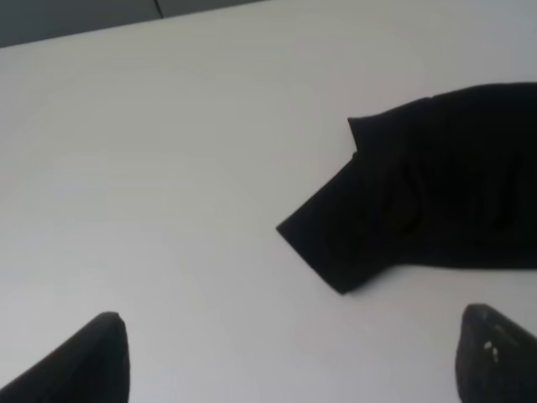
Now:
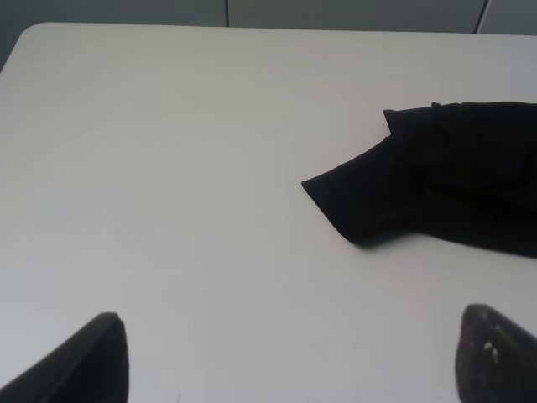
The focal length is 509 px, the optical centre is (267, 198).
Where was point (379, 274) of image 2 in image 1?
[367, 320]
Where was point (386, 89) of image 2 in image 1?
[346, 71]
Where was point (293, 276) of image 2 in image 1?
[286, 340]
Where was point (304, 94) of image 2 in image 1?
[259, 100]
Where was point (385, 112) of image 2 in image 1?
[349, 120]
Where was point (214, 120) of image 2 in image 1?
[170, 161]
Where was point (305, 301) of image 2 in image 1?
[302, 366]
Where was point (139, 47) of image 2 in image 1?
[64, 72]
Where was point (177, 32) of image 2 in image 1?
[100, 37]
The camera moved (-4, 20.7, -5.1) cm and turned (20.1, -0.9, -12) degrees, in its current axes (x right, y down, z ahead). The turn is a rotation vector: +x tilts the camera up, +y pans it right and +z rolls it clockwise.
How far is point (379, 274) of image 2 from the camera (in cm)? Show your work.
Match in image 1: (367, 320)
Lens distortion: small
Without the rotation = (367, 320) rotated by (-20.1, 0.9, 12) degrees = (340, 560)
Shift in y = 560 - 274 = 286 px
Pixels from centre = 560 - 198 = 362 px
Depth = (focal length × move down - pixels from centre × move ahead) / shift = (509 × 20.7 - 362 × (-5.1)) / 286 = (10536.3 - (-1846.2)) / 286 = 12382.5 / 286 = 43.3 cm
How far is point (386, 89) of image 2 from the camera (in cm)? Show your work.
Match in image 1: (346, 71)
Lens distortion: small
Without the rotation = (346, 71) rotated by (-20.1, 0.9, 12) degrees = (358, 271)
Shift in y = 271 - 89 = 182 px
Pixels from centre = 271 - 198 = 73 px
Depth = (focal length × move down - pixels from centre × move ahead) / shift = (509 × 20.7 - 73 × (-5.1)) / 182 = (10536.3 - (-372.3)) / 182 = 10908.6 / 182 = 59.9 cm
